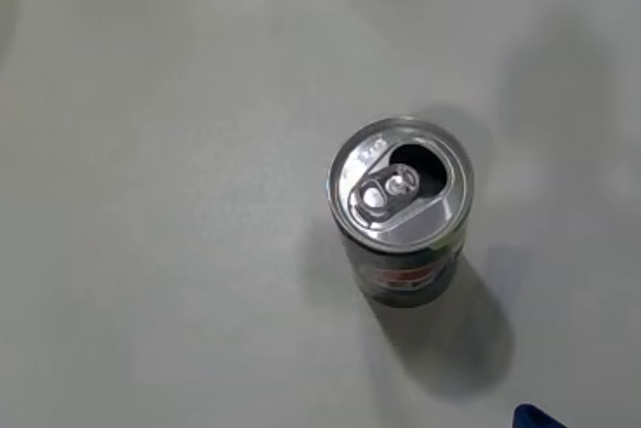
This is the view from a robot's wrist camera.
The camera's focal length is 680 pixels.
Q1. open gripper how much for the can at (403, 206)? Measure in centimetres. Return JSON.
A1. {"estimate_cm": 4.8}

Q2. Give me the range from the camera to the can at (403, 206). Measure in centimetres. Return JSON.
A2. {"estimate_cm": 24.6}

